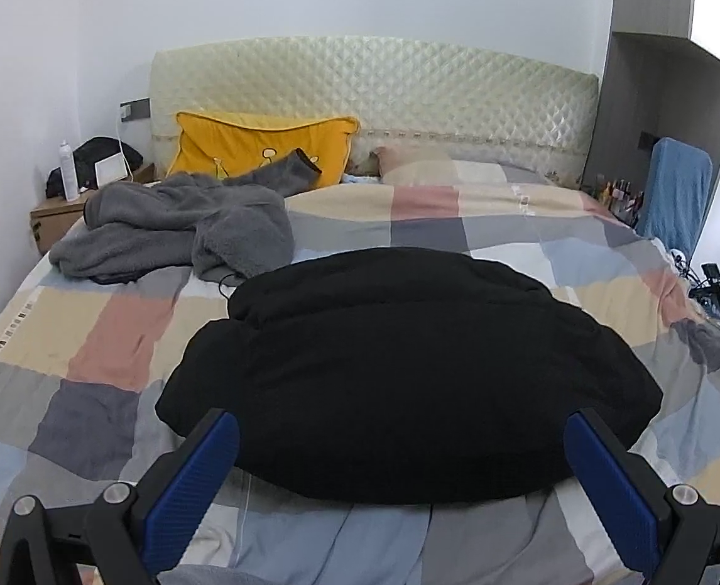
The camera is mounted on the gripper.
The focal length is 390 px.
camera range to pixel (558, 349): 14.6 inches
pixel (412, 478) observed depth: 12.6 inches
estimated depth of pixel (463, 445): 12.3 inches
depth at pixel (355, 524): 13.1 inches
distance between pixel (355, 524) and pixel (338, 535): 0.8 inches
